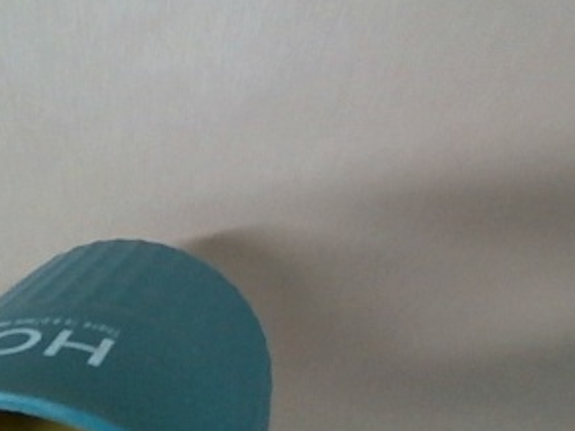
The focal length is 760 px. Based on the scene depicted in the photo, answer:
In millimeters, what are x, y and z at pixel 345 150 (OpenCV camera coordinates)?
(19, -21, 252)

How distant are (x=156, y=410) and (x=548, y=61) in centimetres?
17.4

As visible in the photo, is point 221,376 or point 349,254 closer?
point 221,376

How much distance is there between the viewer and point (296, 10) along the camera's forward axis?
246 mm

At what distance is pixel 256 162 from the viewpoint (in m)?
0.256

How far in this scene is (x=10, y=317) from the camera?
0.141m

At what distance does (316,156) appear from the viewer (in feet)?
0.832

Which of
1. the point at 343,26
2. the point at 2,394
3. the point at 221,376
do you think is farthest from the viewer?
the point at 343,26

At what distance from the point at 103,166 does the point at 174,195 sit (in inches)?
1.04

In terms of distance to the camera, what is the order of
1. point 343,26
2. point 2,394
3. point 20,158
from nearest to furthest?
point 2,394 → point 343,26 → point 20,158

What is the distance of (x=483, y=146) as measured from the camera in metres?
0.246

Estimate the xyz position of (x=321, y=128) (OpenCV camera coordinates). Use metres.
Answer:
(0.011, -0.029, 0.252)

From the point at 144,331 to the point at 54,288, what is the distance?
0.080 feet

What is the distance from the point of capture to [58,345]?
0.427ft

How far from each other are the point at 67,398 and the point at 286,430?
0.550ft

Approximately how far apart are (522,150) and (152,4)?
130 mm

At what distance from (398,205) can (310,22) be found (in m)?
0.066

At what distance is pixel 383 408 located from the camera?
26.8cm

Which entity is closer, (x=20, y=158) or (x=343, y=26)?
(x=343, y=26)

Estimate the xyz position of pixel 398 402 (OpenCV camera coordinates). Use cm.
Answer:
(3.9, 6.6, 26.7)

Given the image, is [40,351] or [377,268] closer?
[40,351]

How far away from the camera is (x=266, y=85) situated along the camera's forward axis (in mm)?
251

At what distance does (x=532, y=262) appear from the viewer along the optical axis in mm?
252
